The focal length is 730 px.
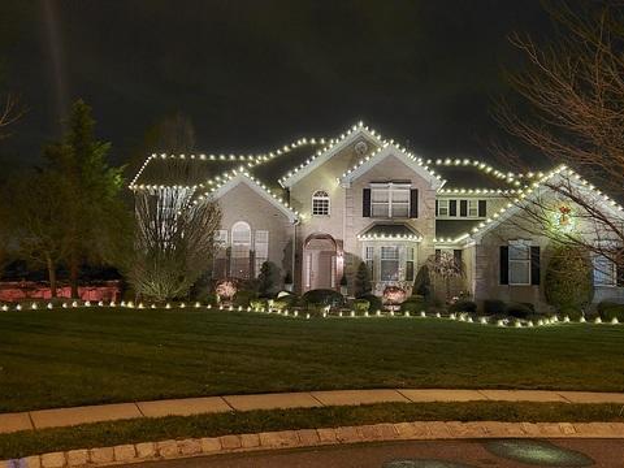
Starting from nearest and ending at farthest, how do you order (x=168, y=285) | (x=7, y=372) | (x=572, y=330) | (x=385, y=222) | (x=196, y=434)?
(x=196, y=434) < (x=7, y=372) < (x=572, y=330) < (x=168, y=285) < (x=385, y=222)

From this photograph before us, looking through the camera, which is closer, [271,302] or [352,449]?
[352,449]

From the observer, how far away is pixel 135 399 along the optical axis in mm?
9791

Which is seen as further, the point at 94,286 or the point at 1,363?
the point at 94,286

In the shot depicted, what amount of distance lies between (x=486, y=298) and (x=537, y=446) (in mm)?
21435

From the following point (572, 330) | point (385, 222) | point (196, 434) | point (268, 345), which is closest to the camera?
point (196, 434)

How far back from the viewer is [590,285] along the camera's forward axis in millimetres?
28069

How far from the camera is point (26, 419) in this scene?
8.70m

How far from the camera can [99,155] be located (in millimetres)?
42988

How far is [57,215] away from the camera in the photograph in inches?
1416

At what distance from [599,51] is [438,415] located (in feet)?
23.8

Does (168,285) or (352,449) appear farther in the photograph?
(168,285)

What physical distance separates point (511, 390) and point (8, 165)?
32.7 meters

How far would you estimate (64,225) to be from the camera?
3590 centimetres

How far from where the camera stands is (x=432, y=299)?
1167 inches

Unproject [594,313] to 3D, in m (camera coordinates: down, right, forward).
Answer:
(3.12, 11.02, 28.06)

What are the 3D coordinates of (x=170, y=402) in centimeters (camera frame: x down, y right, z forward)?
(220, -184, 970)

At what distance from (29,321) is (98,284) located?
22.1 meters

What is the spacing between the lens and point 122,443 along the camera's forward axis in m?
7.67

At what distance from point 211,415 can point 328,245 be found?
80.0 ft

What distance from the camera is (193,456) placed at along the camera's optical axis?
25.2 ft

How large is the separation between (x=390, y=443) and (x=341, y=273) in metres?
23.9

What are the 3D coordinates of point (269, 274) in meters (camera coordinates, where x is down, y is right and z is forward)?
(1.76, -1.80, 31.66)
